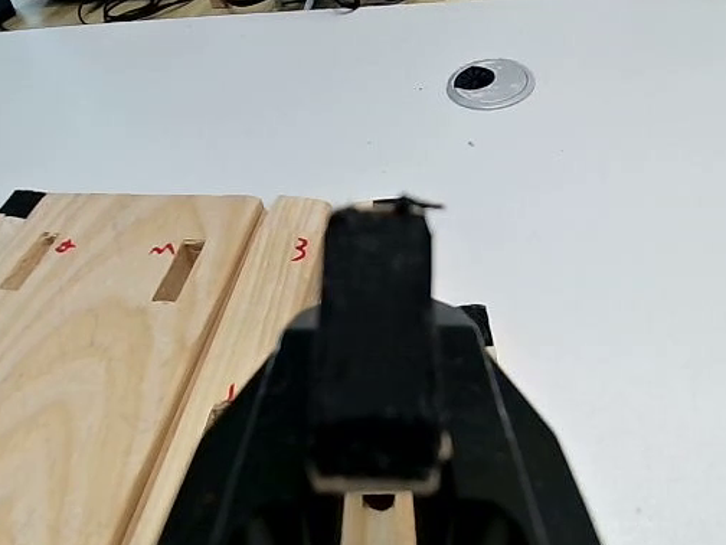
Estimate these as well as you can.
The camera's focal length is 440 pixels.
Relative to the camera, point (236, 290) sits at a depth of eighteen centimetres.
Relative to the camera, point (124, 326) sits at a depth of seventeen centimetres.
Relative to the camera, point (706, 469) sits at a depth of thirteen centimetres.
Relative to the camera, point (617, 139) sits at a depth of twenty-two centimetres.
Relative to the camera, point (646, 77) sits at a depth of twenty-four centimetres.
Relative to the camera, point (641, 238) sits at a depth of eighteen centimetres.
